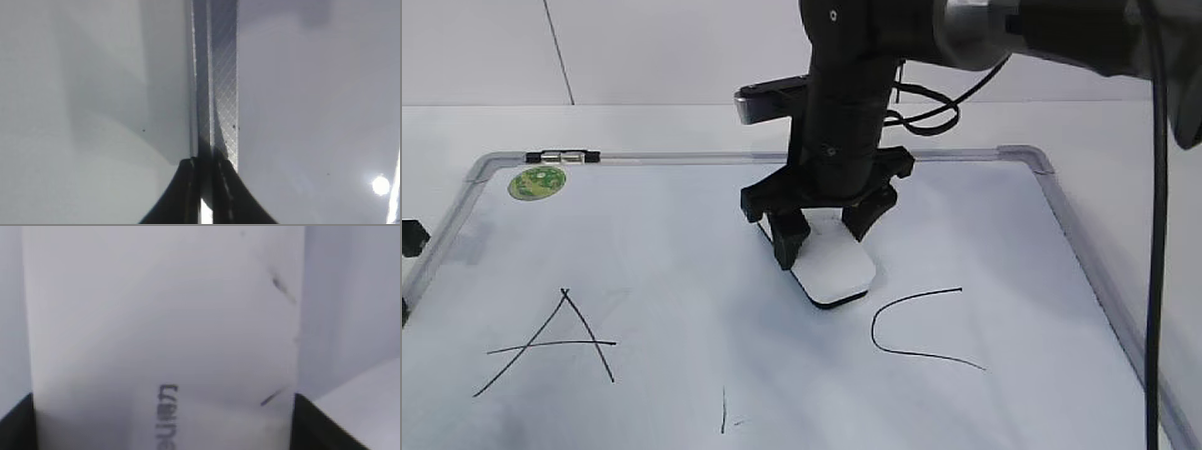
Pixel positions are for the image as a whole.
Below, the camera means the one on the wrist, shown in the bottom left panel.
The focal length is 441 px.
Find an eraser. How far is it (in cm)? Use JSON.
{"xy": [161, 335], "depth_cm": 9.5}
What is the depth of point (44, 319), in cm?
9.5
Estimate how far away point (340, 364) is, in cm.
13.2
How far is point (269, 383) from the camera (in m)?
0.099
